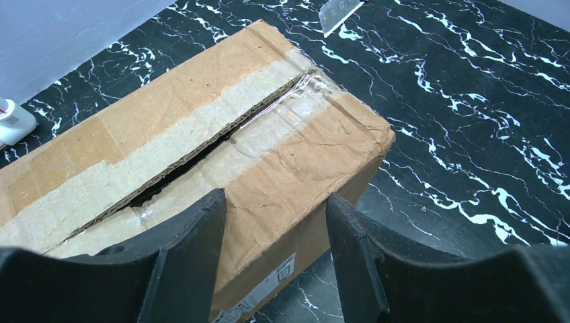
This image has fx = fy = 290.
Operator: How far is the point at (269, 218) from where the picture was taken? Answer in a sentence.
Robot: From the lens, the point at (269, 218) is about 13.9 centimetres away.
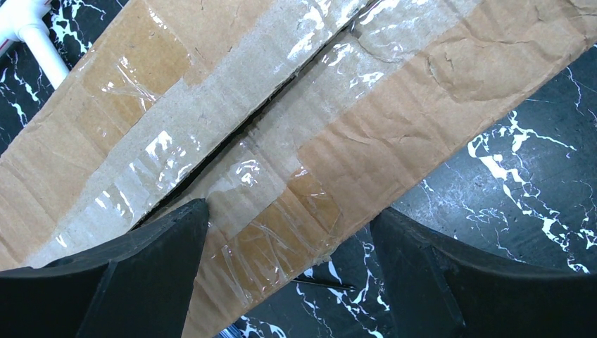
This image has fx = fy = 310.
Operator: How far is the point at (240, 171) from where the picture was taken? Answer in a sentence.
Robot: From the lens, the point at (240, 171) is about 13.5 centimetres away.
